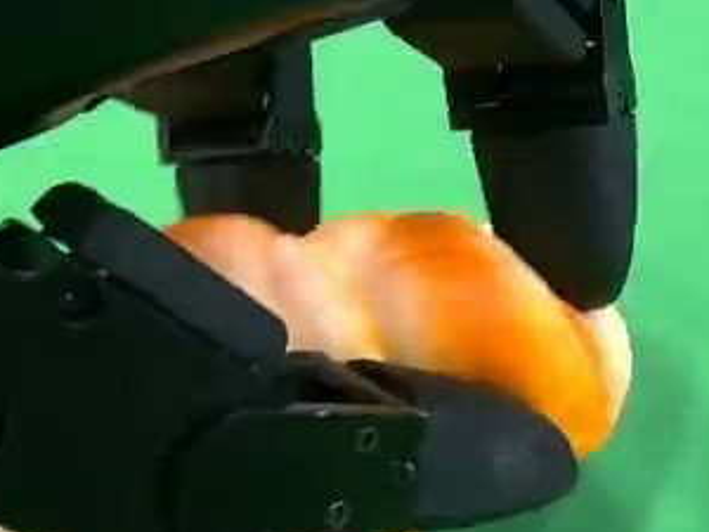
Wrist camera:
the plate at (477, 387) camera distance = No plate visible.
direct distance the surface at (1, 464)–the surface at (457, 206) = 7.6in.
